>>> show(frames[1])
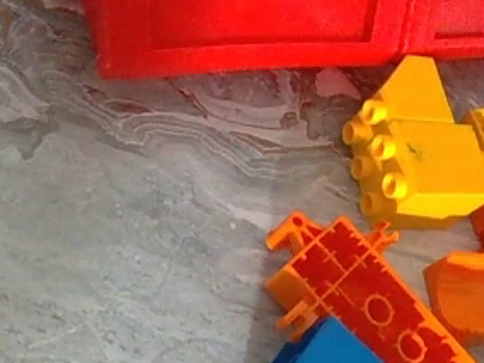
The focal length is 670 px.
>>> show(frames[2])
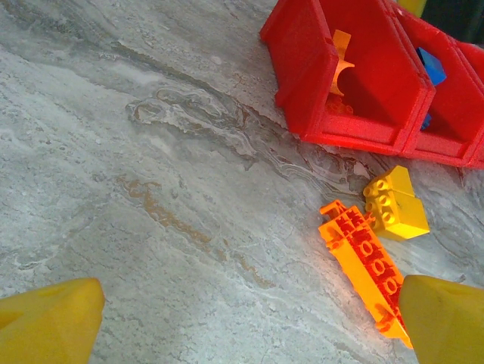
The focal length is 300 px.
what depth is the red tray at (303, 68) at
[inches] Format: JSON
{"result_in": 9.7}
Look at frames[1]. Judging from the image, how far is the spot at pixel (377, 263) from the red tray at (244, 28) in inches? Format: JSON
{"result_in": 3.6}
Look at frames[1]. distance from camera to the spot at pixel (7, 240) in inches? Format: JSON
{"result_in": 8.1}
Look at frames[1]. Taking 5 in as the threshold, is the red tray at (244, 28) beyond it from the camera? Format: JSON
{"result": true}
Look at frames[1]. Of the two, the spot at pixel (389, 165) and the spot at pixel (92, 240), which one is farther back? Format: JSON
{"result": "spot at pixel (389, 165)"}
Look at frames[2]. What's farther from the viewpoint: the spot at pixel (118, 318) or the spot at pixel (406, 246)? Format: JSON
{"result": "spot at pixel (406, 246)"}
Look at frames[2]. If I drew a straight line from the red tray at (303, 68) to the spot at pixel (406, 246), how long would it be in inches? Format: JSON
{"result_in": 7.6}
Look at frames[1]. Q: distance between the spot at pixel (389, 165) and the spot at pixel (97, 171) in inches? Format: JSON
{"result_in": 4.2}
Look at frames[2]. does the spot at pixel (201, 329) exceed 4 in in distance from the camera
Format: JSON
{"result": true}
